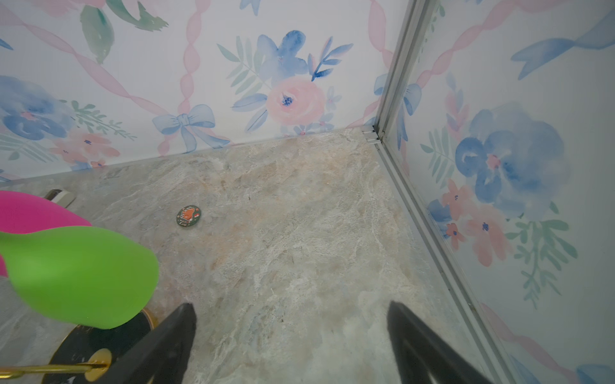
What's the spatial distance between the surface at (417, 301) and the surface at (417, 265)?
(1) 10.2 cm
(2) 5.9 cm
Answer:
(2) 5.9 cm
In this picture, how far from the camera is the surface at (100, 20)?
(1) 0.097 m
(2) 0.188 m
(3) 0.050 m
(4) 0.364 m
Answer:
(4) 0.364 m
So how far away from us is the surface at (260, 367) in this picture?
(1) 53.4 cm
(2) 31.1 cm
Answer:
(2) 31.1 cm
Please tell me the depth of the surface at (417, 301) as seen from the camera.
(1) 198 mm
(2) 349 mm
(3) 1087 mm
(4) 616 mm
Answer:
(2) 349 mm
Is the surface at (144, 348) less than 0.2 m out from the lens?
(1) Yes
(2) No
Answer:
(1) Yes
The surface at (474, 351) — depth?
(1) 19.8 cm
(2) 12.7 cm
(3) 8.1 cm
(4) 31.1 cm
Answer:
(4) 31.1 cm
